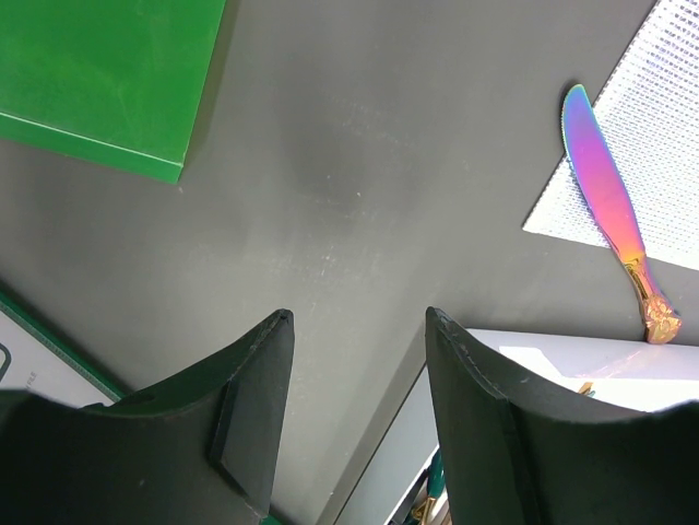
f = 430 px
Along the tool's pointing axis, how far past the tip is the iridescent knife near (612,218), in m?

The iridescent knife near (612,218): 0.075 metres.

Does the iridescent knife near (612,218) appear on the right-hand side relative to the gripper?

yep

